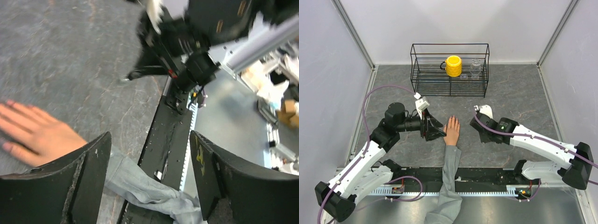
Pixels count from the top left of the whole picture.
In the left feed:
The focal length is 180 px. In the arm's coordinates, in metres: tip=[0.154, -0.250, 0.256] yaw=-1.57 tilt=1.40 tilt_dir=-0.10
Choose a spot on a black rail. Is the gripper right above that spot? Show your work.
Black rail: at (168, 135)
Spot straight below the gripper: (87, 178)
Error right in the picture ≈ 0.188 m
Error up in the picture ≈ 0.122 m
Picture right, in the arm's axes = (cos(yaw), sin(yaw)) = (cos(-1.57), sin(-1.57)) = (0.001, -1.000)
Picture up, in the arm's axes = (-sin(yaw), cos(yaw)) = (1.000, 0.001)
Move = error right * picture right + error up * picture up = 0.188 * (0.001, -1.000) + 0.122 * (1.000, 0.001) = (0.122, -0.188) m
Target = tip + move = (0.154, -0.250) + (0.122, -0.188) = (0.276, -0.438) m
Length of the move = sqrt(0.122^2 + (-0.188)^2) = 0.224 m
Lined up (within 0.02 m)? 0.224 >= 0.02, so no
